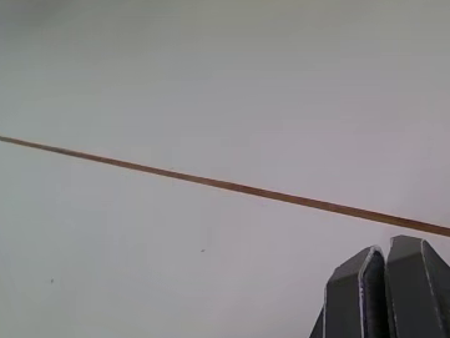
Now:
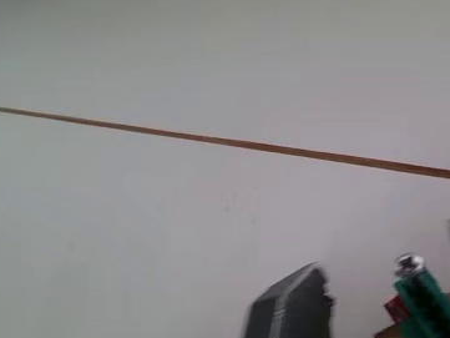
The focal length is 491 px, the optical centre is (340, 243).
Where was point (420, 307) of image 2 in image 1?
moved
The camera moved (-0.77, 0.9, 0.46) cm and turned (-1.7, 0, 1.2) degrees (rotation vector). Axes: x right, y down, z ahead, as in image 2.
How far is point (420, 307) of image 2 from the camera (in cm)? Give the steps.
Match in image 1: it moved, so can't triangulate
Depth by eye ≈ 9.2 cm
